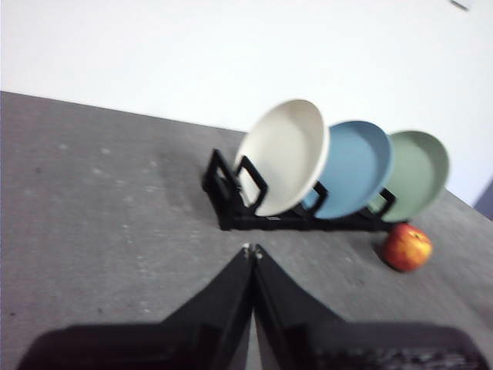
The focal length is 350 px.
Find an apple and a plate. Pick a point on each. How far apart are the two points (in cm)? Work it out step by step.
Apple: at (408, 247), depth ≈ 56.3 cm
Plate: at (286, 144), depth ≈ 58.9 cm
Offset in the image plane ≈ 25.5 cm
Depth offset = 58.9 − 56.3 = 2.6 cm
Distance = √(offset in the image plane² + depth offset²) = √(25.5² + 2.6²) = 25.6 cm
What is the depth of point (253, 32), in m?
0.783
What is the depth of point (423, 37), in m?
0.951
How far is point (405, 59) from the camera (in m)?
0.979
